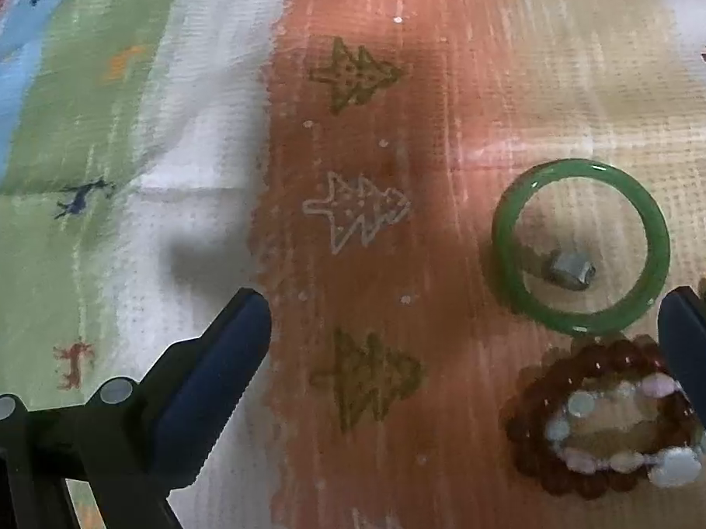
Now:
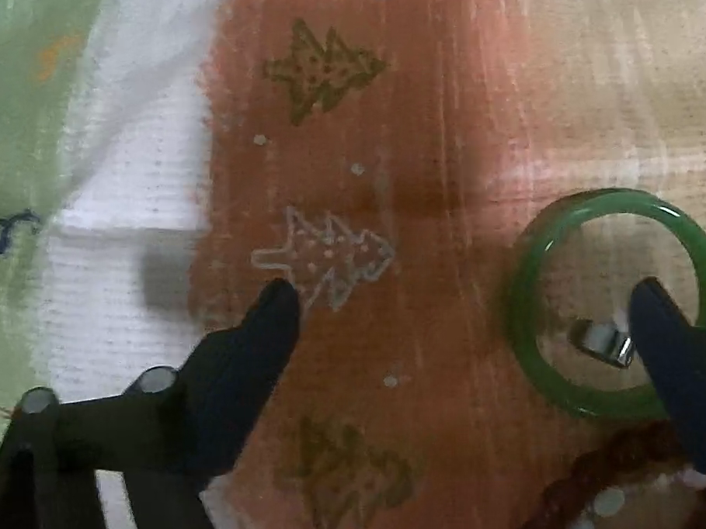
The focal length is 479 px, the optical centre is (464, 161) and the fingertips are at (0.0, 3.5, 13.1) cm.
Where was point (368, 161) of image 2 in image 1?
[391, 138]
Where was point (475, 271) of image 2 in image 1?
[470, 217]
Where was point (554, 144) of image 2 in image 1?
[527, 126]
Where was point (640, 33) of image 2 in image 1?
[596, 48]
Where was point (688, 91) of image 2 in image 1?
[633, 89]
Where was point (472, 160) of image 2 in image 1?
[467, 137]
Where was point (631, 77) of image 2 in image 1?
[588, 81]
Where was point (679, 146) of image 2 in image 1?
[623, 128]
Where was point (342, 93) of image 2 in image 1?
[371, 92]
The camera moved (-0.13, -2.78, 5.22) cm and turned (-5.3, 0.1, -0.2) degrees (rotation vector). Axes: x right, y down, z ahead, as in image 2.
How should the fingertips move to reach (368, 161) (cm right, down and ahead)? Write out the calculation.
In image 1: (391, 138)
Lens distortion: small
Without the rotation = (391, 138) rotated by (5.3, -0.1, 0.2) degrees = (390, 93)
Parallax in y = 93 - 161 = -68 px
Pixels from centre = 93 - 161 = -68 px
Depth = (focal length × move down - pixels from centre × move ahead) / parallax = (479 × (-2.78) - (-68) × 5.22) / (-68) = (-1331.62 - (-354.96)) / (-68) = -976.66 / (-68) = 14.4 cm
Right of the camera = (x - centre x) × depth / focal length = (368 - 464) × 14.4 / 479 = -2.9 cm
Down from the camera = (y - centre y) × depth / focal length = (161 - 161) × 14.4 / 479 = 0.0 cm
Offset = (right, down, depth) - fingertips = (-2.9, 0.0, 14.4) - (0.0, 3.5, 13.1) = (-2.9, -3.5, 1.3) cm
Between the fingers? no
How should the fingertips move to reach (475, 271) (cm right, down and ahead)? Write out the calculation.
In image 1: (470, 217)
Lens distortion: small
Without the rotation = (470, 217) rotated by (5.3, -0.1, 0.2) degrees = (469, 172)
Parallax in y = 172 - 271 = -99 px
Pixels from centre = 172 - 161 = 11 px
Depth = (focal length × move down - pixels from centre × move ahead) / parallax = (479 × (-2.78) - 11 × 5.22) / (-99) = (-1331.62 - 57.42) / (-99) = -1389.04 / (-99) = 14.0 cm
Right of the camera = (x - centre x) × depth / focal length = (475 - 464) × 14.0 / 479 = 0.3 cm
Down from the camera = (y - centre y) × depth / focal length = (271 - 161) × 14.0 / 479 = 3.2 cm
Offset = (right, down, depth) - fingertips = (0.3, 3.2, 14.0) - (0.0, 3.5, 13.1) = (0.3, -0.3, 0.9) cm
Between the fingers? maybe
